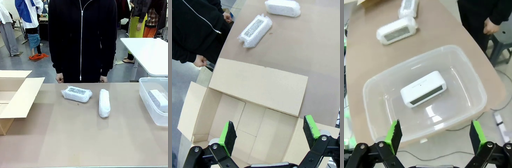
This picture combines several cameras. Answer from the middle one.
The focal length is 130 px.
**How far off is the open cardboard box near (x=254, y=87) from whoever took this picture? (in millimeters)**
~407 mm

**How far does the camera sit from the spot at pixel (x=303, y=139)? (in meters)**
~0.320 m

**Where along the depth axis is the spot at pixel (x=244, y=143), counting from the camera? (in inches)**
~18.6 in

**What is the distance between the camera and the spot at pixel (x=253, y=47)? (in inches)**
~22.8 in

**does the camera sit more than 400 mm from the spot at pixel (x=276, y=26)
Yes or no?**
yes

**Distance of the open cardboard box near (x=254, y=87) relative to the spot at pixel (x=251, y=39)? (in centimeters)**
~24.9 cm

